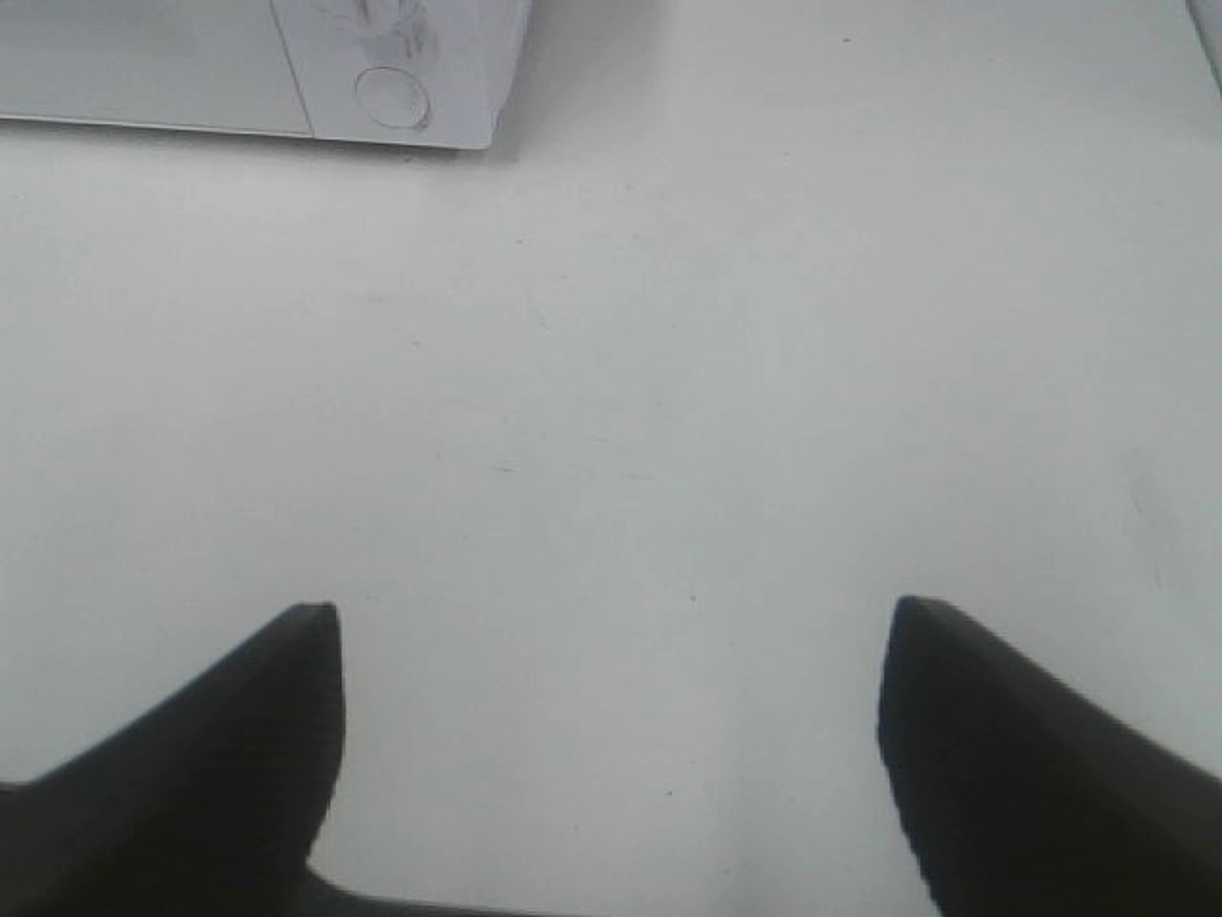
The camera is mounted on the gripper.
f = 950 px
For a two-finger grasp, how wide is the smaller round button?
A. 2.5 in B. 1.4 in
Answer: B
